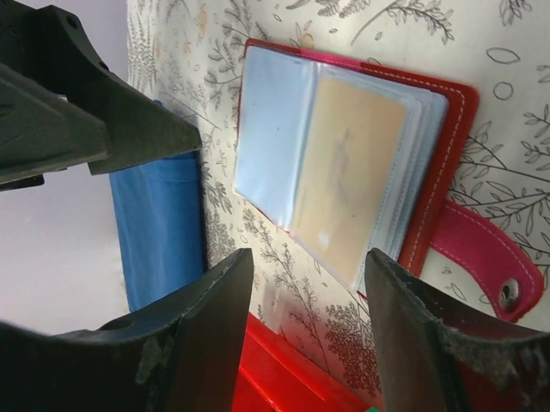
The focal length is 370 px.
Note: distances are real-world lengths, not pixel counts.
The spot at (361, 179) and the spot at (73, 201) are 22 in apart.
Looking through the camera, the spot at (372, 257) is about 5 in away.
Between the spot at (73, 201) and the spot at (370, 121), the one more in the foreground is the spot at (370, 121).
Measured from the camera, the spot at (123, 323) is 3 in away.
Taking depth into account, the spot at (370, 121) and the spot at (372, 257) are 2 in apart.
